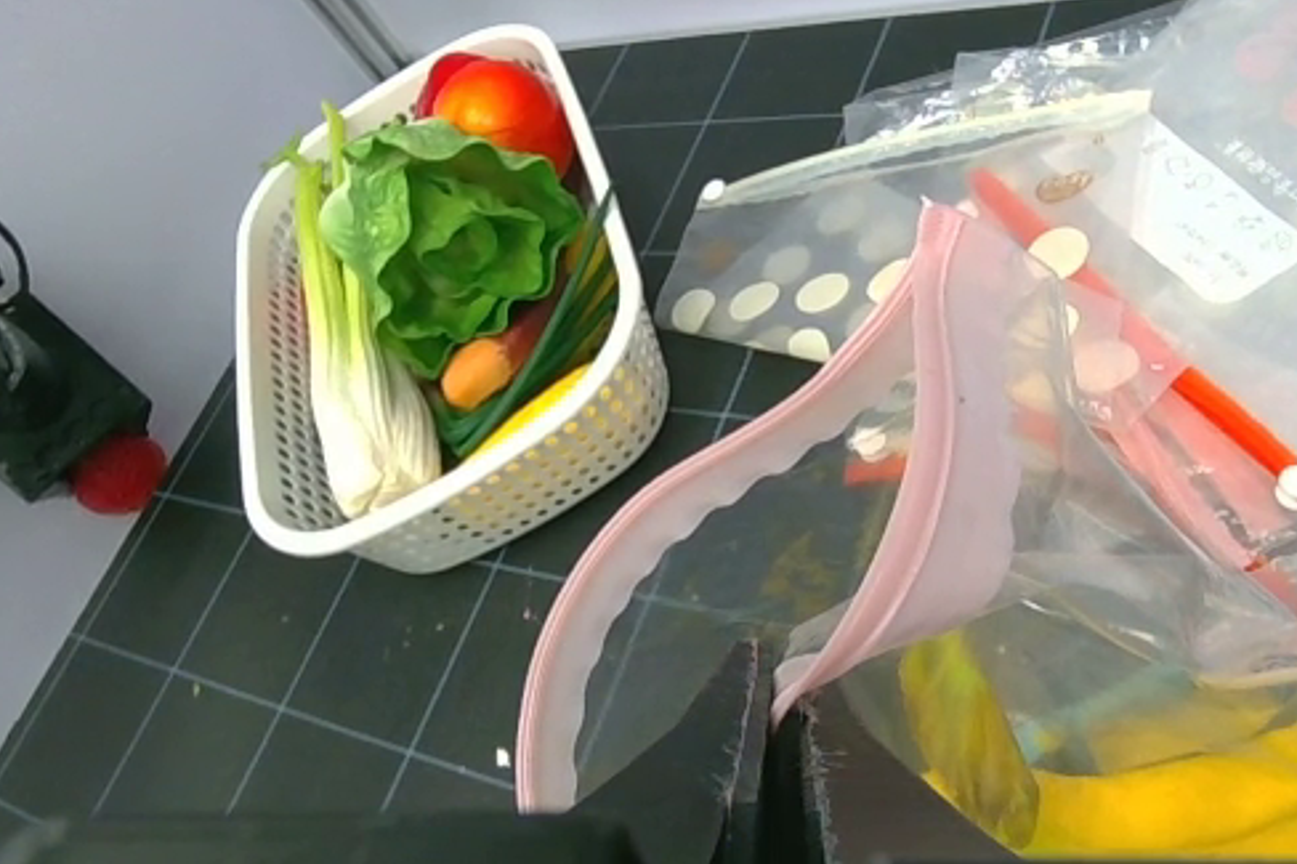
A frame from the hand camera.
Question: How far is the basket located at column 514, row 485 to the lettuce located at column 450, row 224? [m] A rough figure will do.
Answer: 0.12 metres

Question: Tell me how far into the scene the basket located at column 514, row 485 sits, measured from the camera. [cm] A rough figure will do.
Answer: 51 centimetres

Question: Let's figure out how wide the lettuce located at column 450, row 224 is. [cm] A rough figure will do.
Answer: 10 centimetres

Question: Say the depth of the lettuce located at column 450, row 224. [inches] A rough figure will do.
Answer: 19 inches

